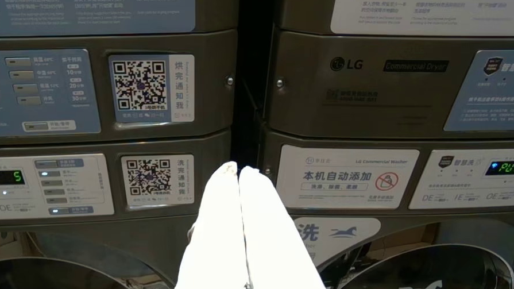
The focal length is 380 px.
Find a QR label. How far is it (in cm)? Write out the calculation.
Pixel: (158, 175)
Edges: (124, 182), (193, 179)
Size in the image = sqrt((193 - 124)^2 + (182 - 179)^2) = 69 px
Real size ≈ 9.9 cm
Depth = focal length * real size / size in the image = 380 * 9.9 / 69 = 54.5 cm
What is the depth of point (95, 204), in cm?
55.8
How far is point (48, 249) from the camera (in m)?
0.622
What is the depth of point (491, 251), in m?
0.690
